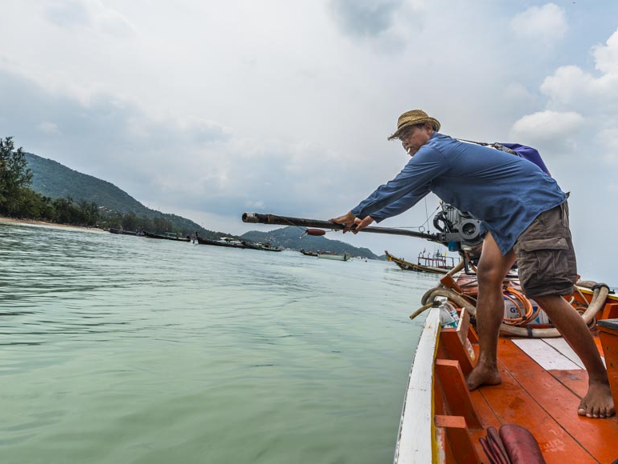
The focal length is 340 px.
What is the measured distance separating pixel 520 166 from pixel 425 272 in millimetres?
60767

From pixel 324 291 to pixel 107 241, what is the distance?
3766 cm

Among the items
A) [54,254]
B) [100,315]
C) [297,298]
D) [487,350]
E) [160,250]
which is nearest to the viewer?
[487,350]

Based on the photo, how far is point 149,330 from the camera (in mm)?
4871

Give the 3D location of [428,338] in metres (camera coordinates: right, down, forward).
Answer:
(0.84, 0.75, 2.43)

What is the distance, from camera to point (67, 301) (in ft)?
20.1

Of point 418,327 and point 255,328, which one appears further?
point 418,327

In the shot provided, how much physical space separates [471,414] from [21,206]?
315 feet

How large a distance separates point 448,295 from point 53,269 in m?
11.5

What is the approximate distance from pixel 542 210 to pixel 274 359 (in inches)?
126

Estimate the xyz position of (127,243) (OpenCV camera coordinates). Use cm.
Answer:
(-2251, 144, 4220)

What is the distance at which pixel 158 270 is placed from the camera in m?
14.5

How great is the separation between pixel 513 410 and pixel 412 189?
1476 millimetres

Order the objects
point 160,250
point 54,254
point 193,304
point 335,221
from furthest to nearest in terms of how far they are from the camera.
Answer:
point 160,250 → point 54,254 → point 193,304 → point 335,221

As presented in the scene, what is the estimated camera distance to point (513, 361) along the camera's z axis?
9.55ft

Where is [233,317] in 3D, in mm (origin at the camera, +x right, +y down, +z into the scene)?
(-1423, 1612, 6462)

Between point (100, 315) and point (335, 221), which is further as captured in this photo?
point (100, 315)

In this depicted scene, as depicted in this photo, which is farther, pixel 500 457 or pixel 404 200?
pixel 404 200

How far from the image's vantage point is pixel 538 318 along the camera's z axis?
381cm

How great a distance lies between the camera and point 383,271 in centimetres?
5269

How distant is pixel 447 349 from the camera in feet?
8.58

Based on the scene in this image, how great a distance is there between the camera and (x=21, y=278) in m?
8.15
